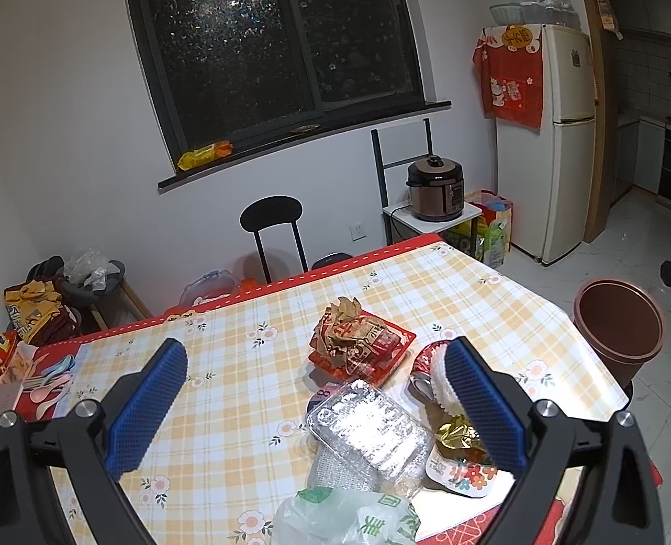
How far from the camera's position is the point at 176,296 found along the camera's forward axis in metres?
1.518

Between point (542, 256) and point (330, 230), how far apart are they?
1.306m

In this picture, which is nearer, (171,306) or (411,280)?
(411,280)

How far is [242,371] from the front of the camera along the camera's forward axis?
58.6cm

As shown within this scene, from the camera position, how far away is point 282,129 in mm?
1450

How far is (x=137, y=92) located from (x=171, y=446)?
132.9 cm

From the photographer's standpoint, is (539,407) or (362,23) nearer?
(539,407)

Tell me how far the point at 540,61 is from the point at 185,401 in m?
1.902

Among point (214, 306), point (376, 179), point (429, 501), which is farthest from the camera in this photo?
point (376, 179)

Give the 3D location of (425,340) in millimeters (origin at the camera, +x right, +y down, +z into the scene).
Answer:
(164, 125, 567)

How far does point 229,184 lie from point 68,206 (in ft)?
2.671

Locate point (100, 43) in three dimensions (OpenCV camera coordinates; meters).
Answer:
(-0.994, -0.968, 0.830)

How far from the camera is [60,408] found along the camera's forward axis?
520 millimetres

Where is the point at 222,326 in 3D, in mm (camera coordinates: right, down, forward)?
(-259, 127, 706)

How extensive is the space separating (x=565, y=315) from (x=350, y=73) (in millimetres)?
1548

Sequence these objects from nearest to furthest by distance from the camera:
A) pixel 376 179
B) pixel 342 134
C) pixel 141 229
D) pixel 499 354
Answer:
1. pixel 499 354
2. pixel 141 229
3. pixel 342 134
4. pixel 376 179

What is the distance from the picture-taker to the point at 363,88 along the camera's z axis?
1546 millimetres

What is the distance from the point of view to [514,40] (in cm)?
115.5

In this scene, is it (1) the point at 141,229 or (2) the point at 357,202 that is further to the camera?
(2) the point at 357,202

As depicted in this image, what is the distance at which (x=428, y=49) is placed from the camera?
1.414 metres

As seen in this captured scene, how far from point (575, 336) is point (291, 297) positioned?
1.992 ft

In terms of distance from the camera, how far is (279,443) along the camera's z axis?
449 millimetres

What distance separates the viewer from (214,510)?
1.163ft
